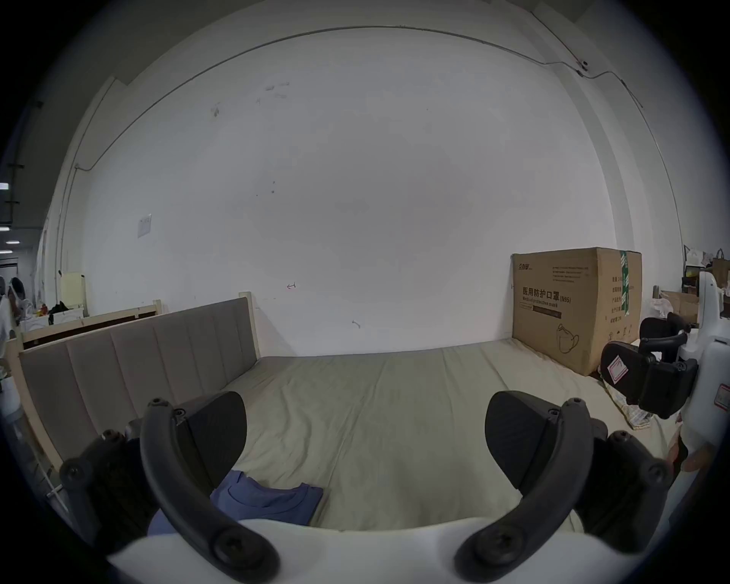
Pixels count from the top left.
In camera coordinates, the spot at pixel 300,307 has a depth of 43.9 in.
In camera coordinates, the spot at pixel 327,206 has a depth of 41.9 in.
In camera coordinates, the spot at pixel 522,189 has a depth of 39.6 in.
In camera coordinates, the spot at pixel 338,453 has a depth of 16.8 in.
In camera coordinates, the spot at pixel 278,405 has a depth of 25.0 in.
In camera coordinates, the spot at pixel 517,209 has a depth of 40.3 in.
